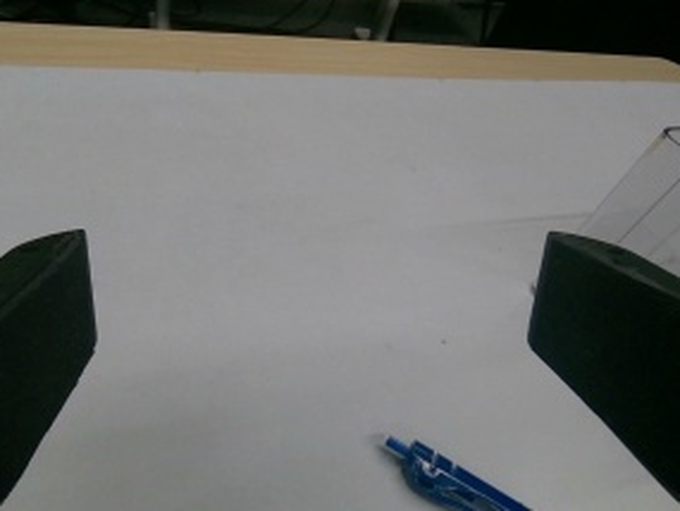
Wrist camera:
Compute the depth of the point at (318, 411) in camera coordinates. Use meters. 0.209 m
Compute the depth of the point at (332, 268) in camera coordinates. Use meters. 0.262 m
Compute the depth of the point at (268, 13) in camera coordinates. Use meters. 1.811 m
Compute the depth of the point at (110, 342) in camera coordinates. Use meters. 0.201 m
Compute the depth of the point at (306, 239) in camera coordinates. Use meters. 0.271 m
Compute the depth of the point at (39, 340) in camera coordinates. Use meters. 0.075 m
